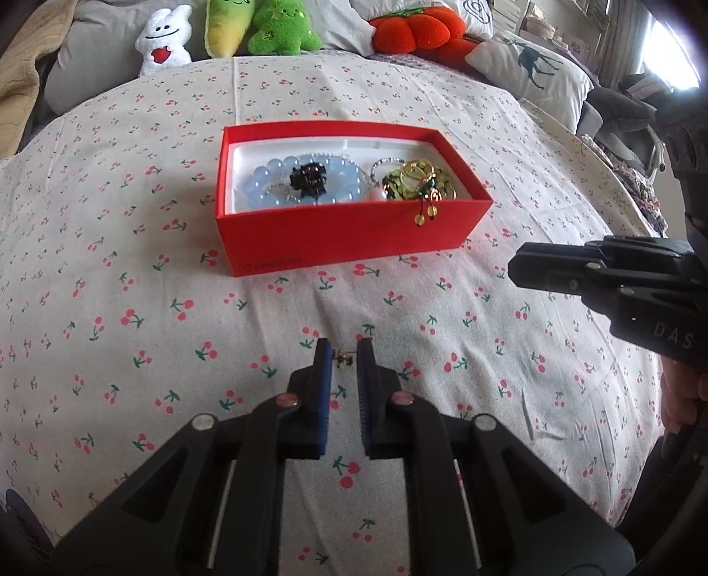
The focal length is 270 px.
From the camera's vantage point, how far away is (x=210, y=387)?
121mm

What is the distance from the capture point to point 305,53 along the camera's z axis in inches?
17.76

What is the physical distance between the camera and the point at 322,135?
0.616 feet

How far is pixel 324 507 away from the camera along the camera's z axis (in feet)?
0.32

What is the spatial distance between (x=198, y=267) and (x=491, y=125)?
0.50 m

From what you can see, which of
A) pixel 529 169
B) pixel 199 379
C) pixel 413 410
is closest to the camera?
pixel 413 410

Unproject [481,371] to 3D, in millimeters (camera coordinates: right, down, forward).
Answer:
(89, 58, 151)

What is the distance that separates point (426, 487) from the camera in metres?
0.05

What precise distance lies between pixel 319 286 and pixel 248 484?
13.0 centimetres

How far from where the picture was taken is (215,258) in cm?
16.5

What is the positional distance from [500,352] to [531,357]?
3.1cm

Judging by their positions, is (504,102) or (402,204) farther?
(504,102)

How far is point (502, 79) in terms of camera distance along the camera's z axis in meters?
0.53

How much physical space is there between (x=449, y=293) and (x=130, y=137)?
0.38 meters

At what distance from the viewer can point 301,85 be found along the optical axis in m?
0.30

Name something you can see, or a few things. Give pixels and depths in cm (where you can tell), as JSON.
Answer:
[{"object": "blue bead bracelet", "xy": [266, 186]}, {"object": "tiny dark earring", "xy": [343, 360], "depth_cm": 14.7}, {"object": "open red box", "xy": [345, 235], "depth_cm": 15.8}]

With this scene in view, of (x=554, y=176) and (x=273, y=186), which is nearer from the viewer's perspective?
(x=273, y=186)

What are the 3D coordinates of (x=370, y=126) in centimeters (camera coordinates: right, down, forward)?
(2.2, -12.1, 19.2)
